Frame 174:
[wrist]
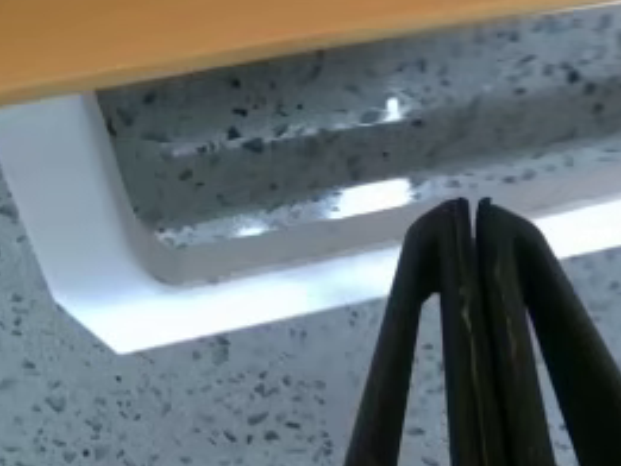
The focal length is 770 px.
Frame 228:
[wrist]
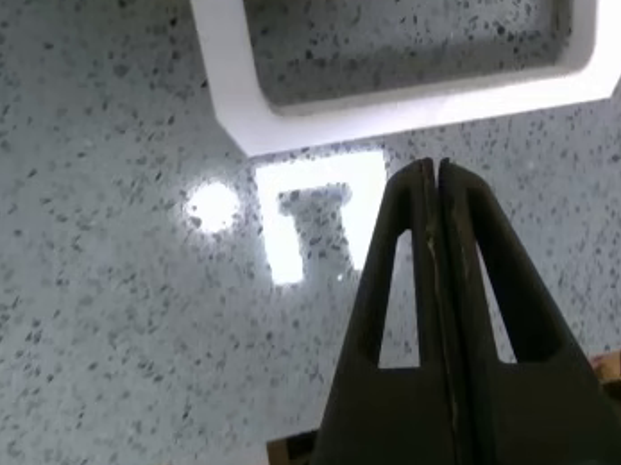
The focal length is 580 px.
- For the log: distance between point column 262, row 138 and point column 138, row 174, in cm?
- approximately 5.8 centimetres
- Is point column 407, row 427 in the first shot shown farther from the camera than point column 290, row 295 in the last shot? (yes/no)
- no
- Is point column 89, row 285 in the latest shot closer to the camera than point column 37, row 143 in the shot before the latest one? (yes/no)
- no
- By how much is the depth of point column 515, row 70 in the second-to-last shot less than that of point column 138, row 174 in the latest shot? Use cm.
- 5.3 centimetres
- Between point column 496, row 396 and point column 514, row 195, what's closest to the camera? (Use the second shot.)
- point column 496, row 396
